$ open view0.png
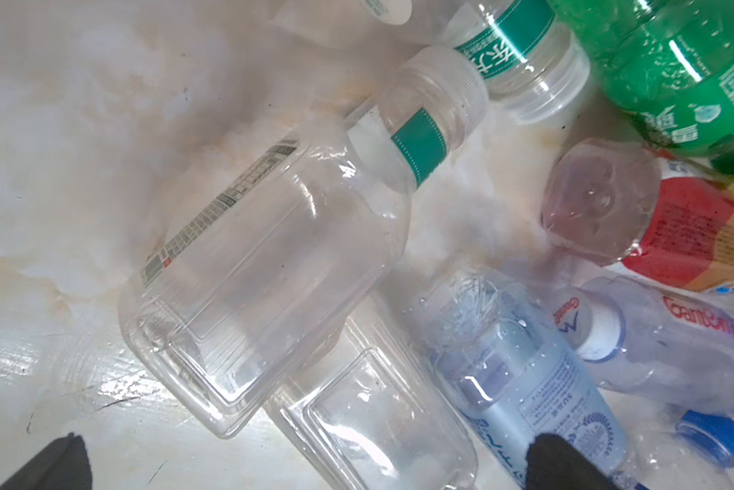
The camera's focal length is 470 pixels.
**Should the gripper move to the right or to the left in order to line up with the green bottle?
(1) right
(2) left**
(1)

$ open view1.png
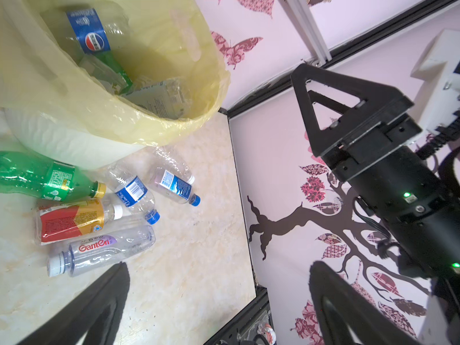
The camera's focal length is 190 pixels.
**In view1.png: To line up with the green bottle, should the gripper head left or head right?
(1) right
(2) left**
(2)

